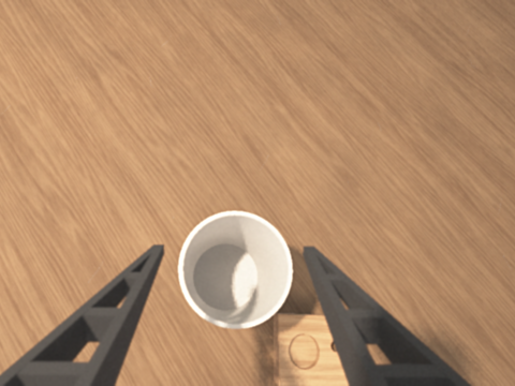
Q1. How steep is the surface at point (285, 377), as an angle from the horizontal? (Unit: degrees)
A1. 1°.

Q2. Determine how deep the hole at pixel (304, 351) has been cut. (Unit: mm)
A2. 6 mm.

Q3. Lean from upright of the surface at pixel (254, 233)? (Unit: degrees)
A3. 4°.

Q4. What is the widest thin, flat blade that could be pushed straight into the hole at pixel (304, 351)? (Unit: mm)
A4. 23 mm.

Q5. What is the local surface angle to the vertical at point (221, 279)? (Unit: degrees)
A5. 90°.

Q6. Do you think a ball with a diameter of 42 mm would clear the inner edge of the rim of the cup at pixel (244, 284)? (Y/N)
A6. Y.

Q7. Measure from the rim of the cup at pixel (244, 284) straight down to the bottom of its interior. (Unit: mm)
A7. 72 mm.

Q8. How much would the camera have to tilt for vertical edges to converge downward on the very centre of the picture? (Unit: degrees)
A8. 23°.

